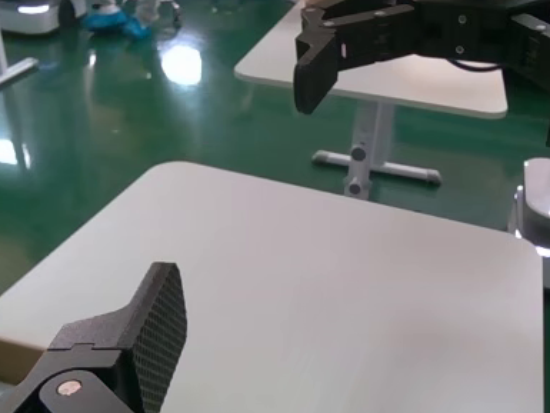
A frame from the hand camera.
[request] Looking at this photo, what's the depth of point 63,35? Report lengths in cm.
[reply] 403.8cm.
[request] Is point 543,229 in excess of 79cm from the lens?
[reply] Yes.
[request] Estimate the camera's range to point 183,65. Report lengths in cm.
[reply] 366.0cm.
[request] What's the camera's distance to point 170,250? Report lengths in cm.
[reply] 82.7cm.
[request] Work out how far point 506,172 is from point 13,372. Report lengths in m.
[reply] 2.494m.
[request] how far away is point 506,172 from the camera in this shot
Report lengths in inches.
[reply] 107.2in.
